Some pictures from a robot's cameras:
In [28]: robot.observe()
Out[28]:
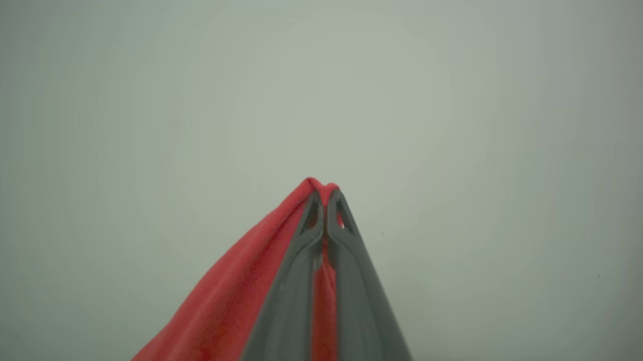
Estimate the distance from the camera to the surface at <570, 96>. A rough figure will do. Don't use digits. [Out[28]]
Forty-seven centimetres
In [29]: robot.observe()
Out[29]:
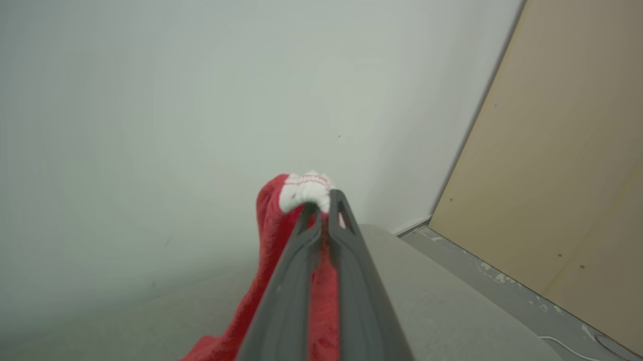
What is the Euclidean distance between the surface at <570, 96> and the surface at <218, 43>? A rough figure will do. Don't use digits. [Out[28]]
Seventy-two centimetres
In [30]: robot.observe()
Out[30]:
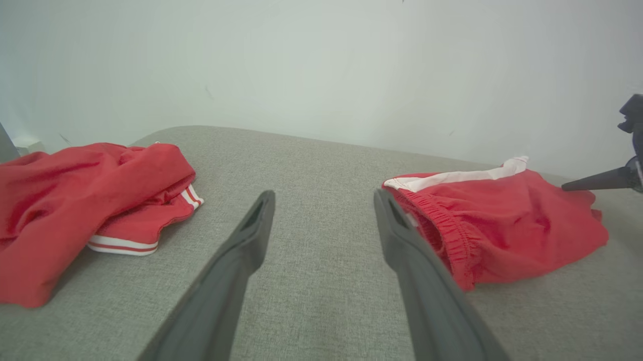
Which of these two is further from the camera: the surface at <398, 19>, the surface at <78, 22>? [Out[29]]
The surface at <398, 19>
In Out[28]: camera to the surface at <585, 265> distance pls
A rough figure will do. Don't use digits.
Fifty-five centimetres
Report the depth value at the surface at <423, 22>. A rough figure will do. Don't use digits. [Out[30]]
Forty-six centimetres
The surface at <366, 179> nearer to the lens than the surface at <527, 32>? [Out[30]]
Yes
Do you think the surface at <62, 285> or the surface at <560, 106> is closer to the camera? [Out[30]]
The surface at <62, 285>
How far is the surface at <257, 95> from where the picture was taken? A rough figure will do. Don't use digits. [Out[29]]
Forty-five centimetres
